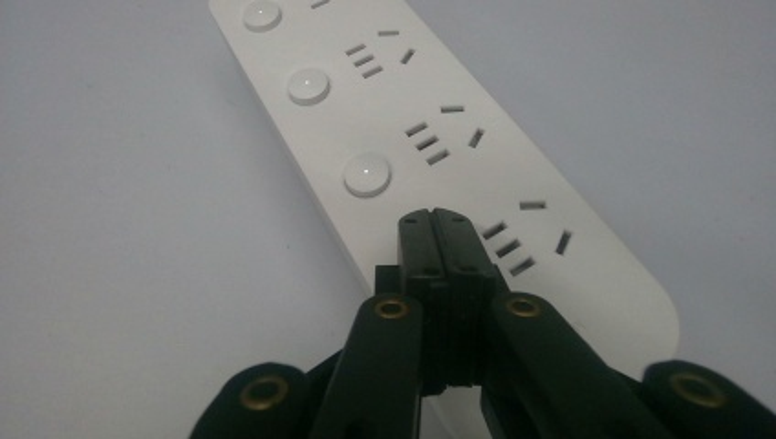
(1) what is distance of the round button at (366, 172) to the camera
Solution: ~13 cm
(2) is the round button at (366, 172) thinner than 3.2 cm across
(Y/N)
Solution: Y
